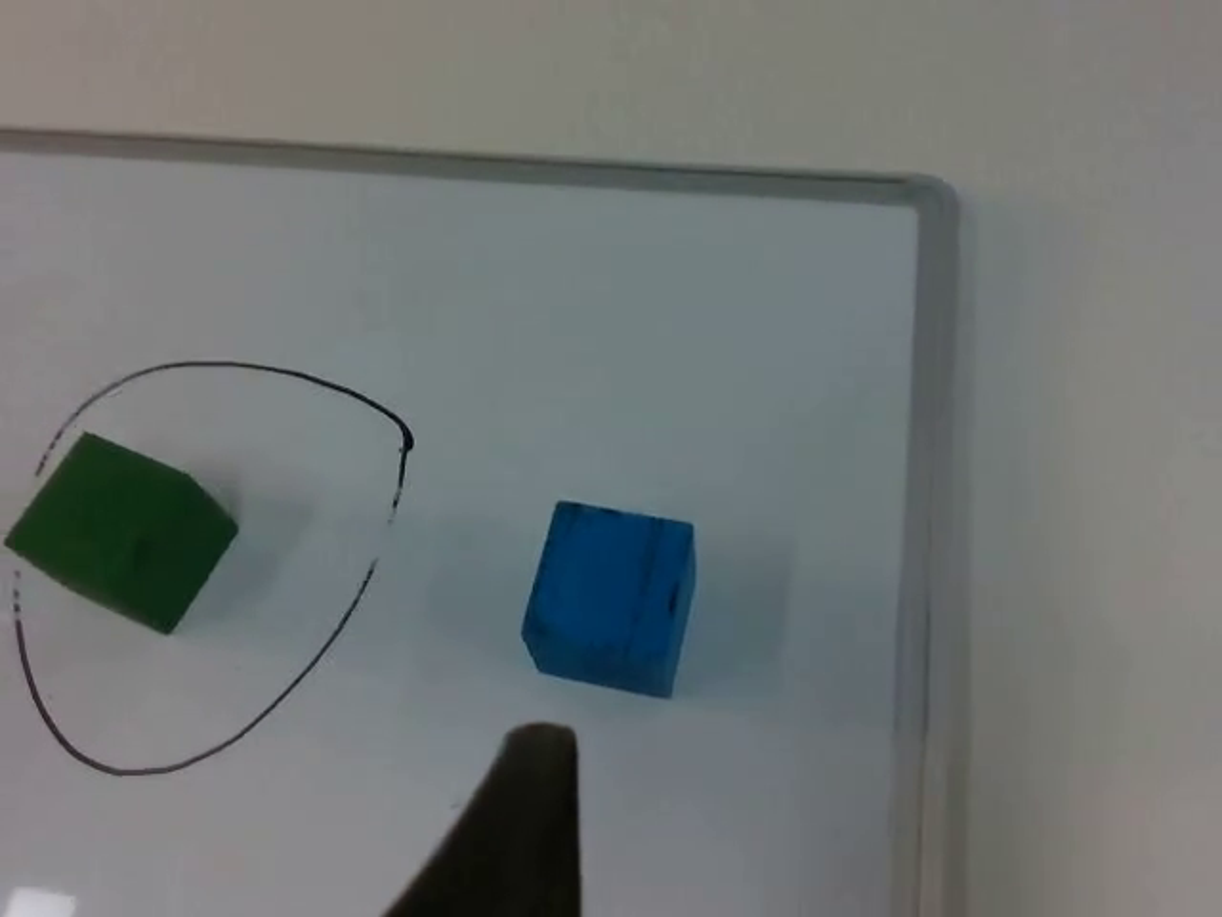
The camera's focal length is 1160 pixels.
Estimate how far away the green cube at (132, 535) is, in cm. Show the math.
Real span ~ 6.5 cm
Opposite edges: (48, 480), (205, 582)
Apparent span = sqrt((205 - 48)**2 + (582 - 480)**2) = 187 px
Distance from the camera = focal length * real span / apparent span = 1160 * 6.5 / 187 = 40.3 cm
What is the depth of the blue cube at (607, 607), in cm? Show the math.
Real span ~ 6.2 cm
Opposite edges: (592, 682), (628, 512)
Apparent span = sqrt((628 - 592)**2 + (682 - 512)**2) = 174 px
Distance from the camera = focal length * real span / apparent span = 1160 * 6.2 / 174 = 41.3 cm
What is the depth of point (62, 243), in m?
0.536
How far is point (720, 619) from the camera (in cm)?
42.2
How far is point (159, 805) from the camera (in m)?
0.414
